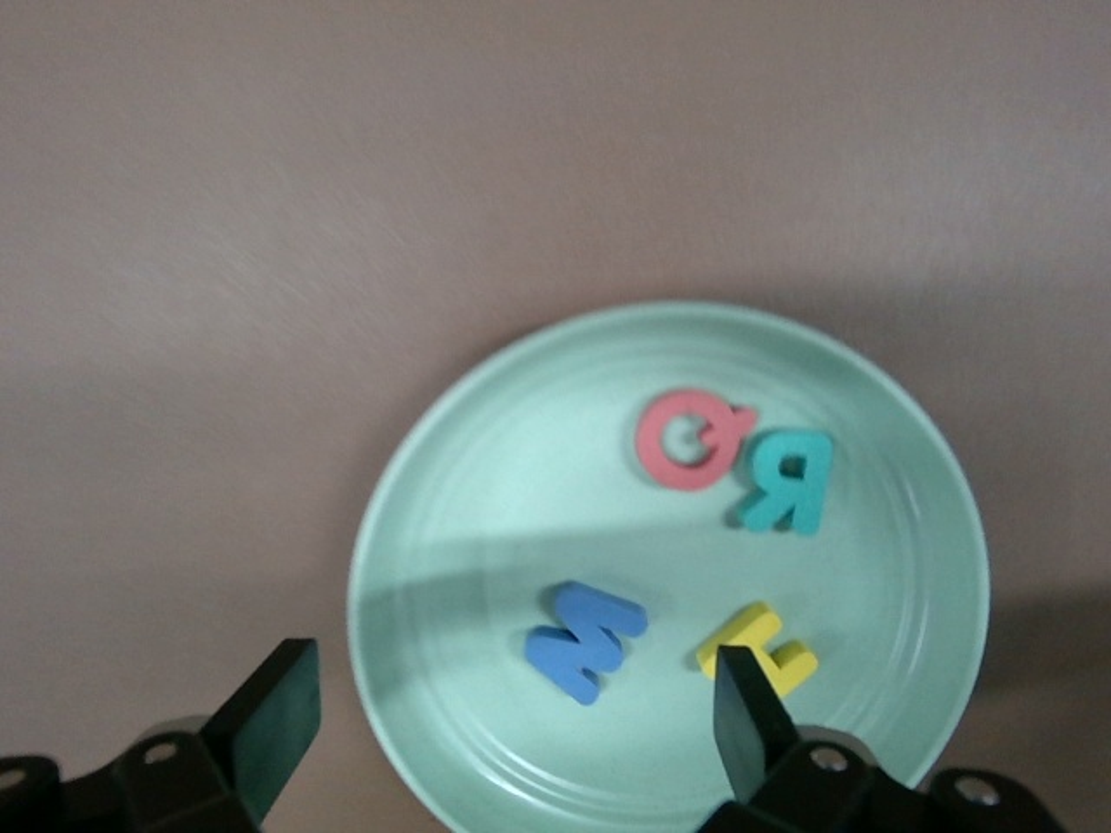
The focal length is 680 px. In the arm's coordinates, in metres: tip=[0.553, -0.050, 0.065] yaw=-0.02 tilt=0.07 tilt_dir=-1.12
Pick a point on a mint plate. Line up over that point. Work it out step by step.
Mint plate: at (504, 504)
Where the gripper would land: (525, 579)
Gap right in the image ≈ -0.006 m
Gap up in the image ≈ 0.027 m
Image right, in the arm's axes = (cos(yaw), sin(yaw)) = (cos(-0.02), sin(-0.02)) = (1.000, -0.020)
Image up, in the arm's axes = (-sin(yaw), cos(yaw)) = (0.020, 1.000)
Move = gap right * image right + gap up * image up = -0.006 * (1.000, -0.020) + 0.027 * (0.020, 1.000) = (-0.005, 0.027) m
Target = tip + move = (0.553, -0.050) + (-0.005, 0.027) = (0.548, -0.023) m
Distance to move = sqrt((-0.005)^2 + 0.027^2) = 0.027 m
Lined up before the move (within 0.02 m)? 0.027 >= 0.02, so no
